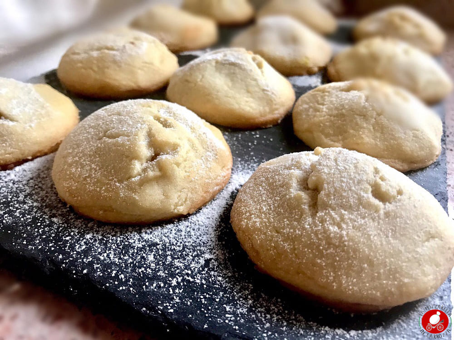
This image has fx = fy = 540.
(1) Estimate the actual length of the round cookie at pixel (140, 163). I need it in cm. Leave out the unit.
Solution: 6.8
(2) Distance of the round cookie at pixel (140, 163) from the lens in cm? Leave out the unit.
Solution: 20.0
